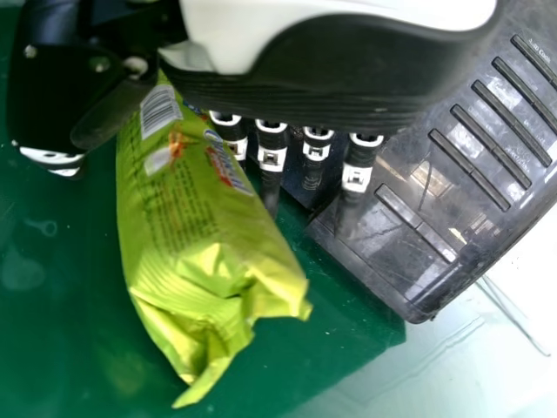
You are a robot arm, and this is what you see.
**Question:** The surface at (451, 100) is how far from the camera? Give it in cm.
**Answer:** Looks like 16.7 centimeters.

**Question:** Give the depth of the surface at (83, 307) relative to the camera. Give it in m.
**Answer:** I'd estimate 0.086 meters.

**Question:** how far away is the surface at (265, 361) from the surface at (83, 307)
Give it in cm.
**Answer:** Somewhere around 7.5 centimeters.

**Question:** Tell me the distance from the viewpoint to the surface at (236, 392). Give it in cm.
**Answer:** I'd estimate 10.2 centimeters.

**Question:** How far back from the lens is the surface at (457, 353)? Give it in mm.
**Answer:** Maybe 245 millimeters.

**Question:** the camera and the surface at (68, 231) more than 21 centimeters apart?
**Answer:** no

